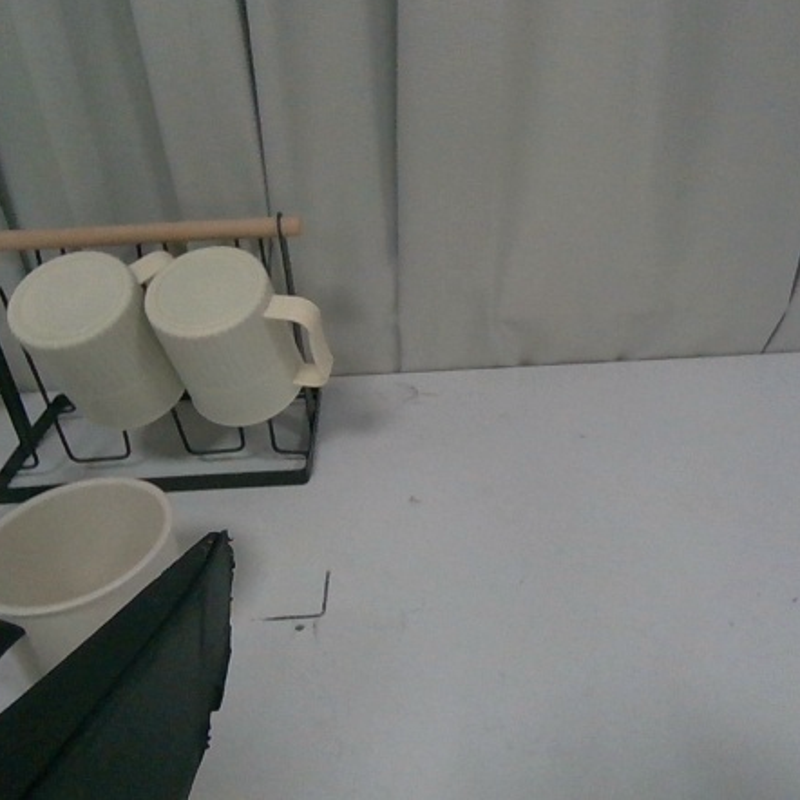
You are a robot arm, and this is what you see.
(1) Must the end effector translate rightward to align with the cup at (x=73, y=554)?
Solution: No.
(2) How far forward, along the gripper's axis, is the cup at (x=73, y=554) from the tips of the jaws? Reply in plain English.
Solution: The remaining forward travel before the fingers are even with the cup at (x=73, y=554) is 0.212 m.
